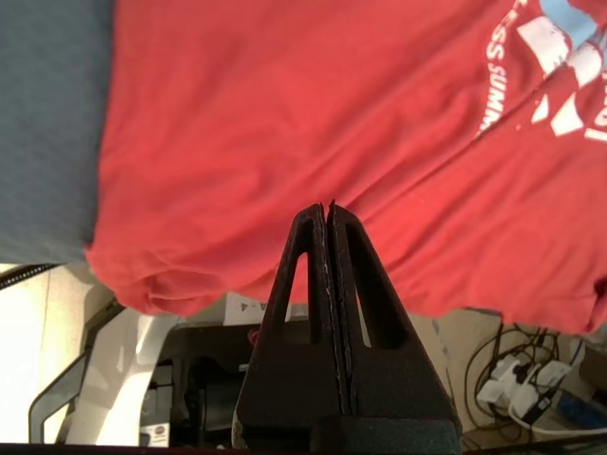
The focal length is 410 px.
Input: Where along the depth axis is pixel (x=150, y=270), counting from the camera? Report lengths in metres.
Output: 0.218 metres.
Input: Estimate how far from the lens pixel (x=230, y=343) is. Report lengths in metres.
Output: 0.611 metres.
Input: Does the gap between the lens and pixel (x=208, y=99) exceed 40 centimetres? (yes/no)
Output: No.
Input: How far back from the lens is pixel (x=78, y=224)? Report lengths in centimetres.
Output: 19.8 centimetres.
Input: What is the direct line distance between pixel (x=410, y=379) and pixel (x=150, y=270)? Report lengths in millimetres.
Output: 173 millimetres.
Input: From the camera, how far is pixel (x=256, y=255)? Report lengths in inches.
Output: 8.7 inches.
